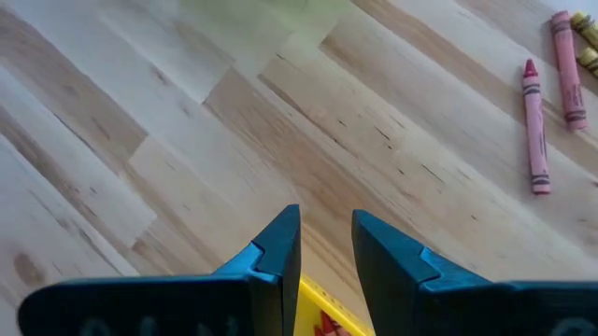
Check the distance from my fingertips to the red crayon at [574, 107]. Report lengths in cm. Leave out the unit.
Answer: 19.7
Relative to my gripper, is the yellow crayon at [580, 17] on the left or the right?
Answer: right
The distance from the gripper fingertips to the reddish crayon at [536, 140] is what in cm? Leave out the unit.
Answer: 17.3
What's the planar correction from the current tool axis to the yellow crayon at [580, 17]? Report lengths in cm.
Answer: right 17.2 / up 7.9
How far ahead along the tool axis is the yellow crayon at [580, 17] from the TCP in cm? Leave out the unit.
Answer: 12.7
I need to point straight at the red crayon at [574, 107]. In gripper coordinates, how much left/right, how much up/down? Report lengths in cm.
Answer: right 16.6 / up 2.4
